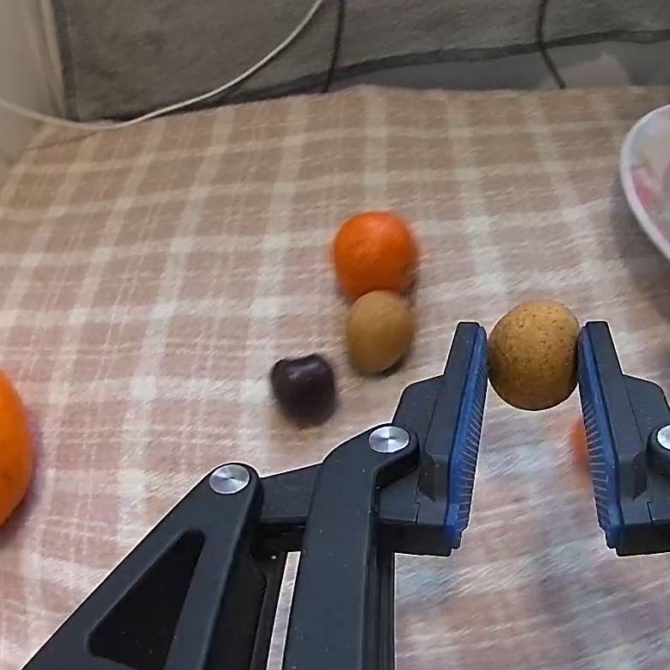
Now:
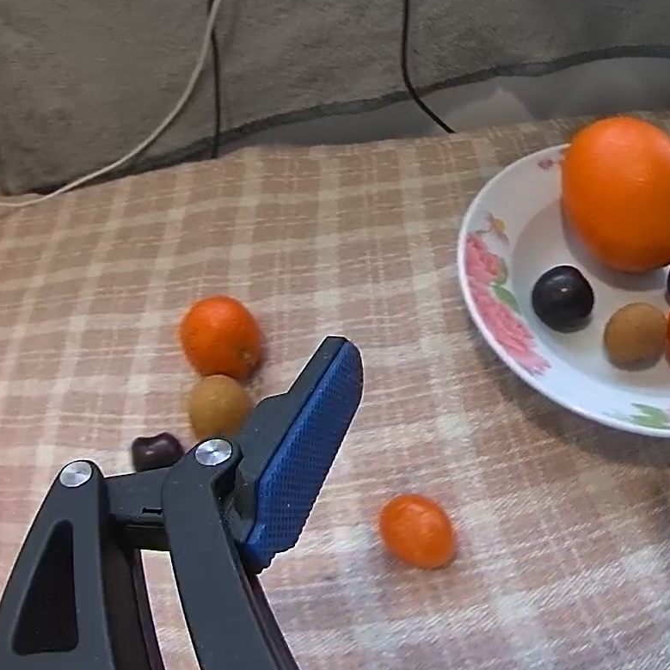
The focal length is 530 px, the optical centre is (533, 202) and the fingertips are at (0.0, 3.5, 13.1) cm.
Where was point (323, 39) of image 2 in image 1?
out of view
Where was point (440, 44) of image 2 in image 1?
[563, 2]
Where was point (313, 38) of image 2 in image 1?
out of view
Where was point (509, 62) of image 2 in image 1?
[621, 27]
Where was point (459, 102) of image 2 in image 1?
[570, 61]
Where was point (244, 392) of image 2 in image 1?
[408, 308]
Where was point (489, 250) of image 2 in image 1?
[646, 184]
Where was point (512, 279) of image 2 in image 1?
[666, 210]
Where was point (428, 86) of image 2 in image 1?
[548, 41]
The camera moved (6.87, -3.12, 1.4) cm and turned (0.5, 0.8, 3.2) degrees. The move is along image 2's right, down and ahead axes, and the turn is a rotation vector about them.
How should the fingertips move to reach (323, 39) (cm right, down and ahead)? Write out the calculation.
Same point in image 1: out of view, so can't triangulate
Estimated depth ~ 30.2 cm
Right of the camera ~ -13.1 cm
Down from the camera ~ -10.2 cm
Offset = (right, down, depth) - fingertips = (-13.1, -10.2, 30.2) - (0.0, 3.5, 13.1) = (-13.1, -13.7, 17.1) cm
Would closing now pinch that exact spot? no
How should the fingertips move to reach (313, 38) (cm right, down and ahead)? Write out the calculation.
Same point in image 1: out of view, so can't triangulate
Estimated depth ~ 29.9 cm
Right of the camera ~ -13.7 cm
Down from the camera ~ -10.2 cm
Offset = (right, down, depth) - fingertips = (-13.7, -10.2, 29.9) - (0.0, 3.5, 13.1) = (-13.7, -13.7, 16.8) cm
Would closing now pinch that exact spot? no
